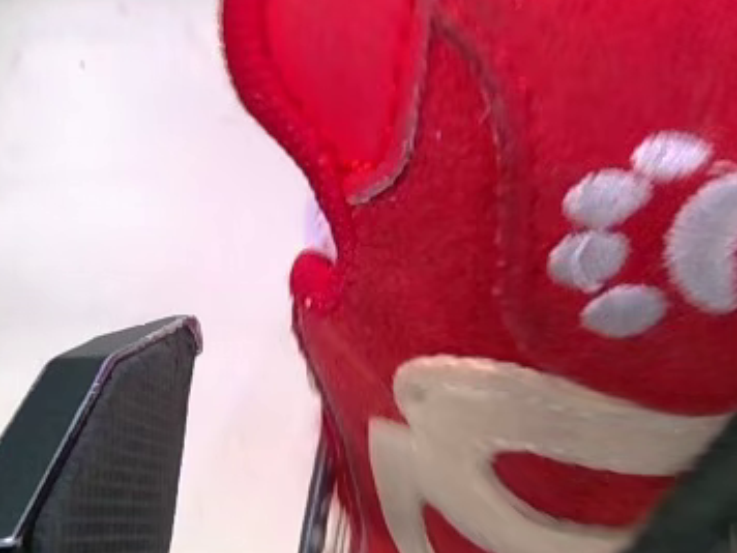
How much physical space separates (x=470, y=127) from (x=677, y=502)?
4.6cm

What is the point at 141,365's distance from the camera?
88 millimetres

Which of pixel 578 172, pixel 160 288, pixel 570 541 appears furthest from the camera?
pixel 160 288

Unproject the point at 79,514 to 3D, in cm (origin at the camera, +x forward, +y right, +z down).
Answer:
(7.1, -2.5, 2.0)

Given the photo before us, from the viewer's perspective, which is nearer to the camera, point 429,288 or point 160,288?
point 429,288

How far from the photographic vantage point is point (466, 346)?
0.08 metres

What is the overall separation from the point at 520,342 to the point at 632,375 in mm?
10

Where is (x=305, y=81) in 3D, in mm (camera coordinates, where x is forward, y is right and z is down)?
(75, -6, -18)

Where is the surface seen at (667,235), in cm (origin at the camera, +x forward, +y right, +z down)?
(6.4, 2.4, -0.3)

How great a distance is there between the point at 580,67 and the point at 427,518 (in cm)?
5.8

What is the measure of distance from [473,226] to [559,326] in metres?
0.01

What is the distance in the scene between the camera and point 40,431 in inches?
2.84

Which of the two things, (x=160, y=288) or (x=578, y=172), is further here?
(x=160, y=288)

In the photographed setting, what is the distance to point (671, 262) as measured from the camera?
0.07m

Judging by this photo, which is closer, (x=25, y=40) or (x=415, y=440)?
(x=415, y=440)

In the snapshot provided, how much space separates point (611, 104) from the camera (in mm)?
62

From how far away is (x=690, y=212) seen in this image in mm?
64

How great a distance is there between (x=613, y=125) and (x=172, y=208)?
237 millimetres

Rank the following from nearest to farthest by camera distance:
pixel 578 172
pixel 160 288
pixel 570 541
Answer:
pixel 578 172 → pixel 570 541 → pixel 160 288

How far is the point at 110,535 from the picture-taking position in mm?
76

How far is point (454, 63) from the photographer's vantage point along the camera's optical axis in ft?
0.21

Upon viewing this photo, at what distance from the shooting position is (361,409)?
91mm

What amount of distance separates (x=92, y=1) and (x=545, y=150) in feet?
1.04
